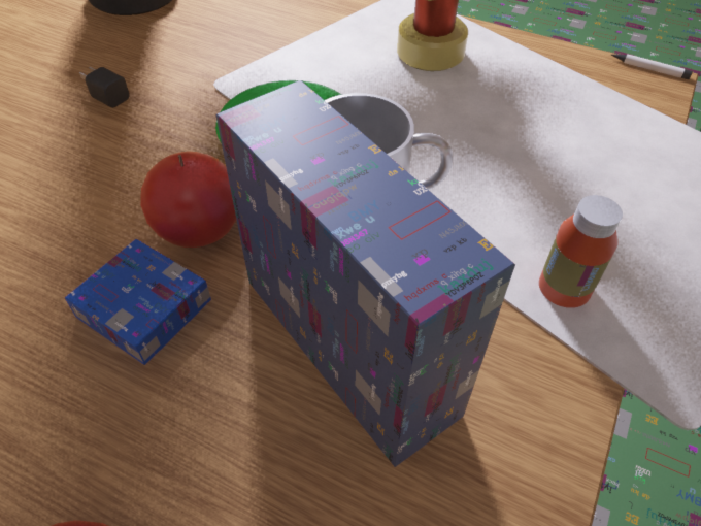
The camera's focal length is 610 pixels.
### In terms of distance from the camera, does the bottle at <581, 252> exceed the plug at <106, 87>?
No

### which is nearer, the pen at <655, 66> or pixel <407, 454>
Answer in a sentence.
Of the pen at <655, 66> and pixel <407, 454>, the one in front from the camera's view is pixel <407, 454>.

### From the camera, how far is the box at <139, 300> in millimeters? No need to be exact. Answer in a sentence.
In camera coordinates, the box at <139, 300> has a depth of 451 millimetres.

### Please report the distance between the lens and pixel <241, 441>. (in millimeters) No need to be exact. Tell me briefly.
Pixel <241, 441> is at a depth of 410 millimetres.

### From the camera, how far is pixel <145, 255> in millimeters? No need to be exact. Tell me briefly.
Pixel <145, 255> has a depth from the camera of 479 millimetres.

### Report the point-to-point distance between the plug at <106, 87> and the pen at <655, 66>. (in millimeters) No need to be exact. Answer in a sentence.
The distance from the plug at <106, 87> to the pen at <655, 66> is 602 millimetres.

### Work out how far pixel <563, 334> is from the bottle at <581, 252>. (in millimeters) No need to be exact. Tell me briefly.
From pixel <563, 334> to the bottle at <581, 252> it is 70 millimetres.

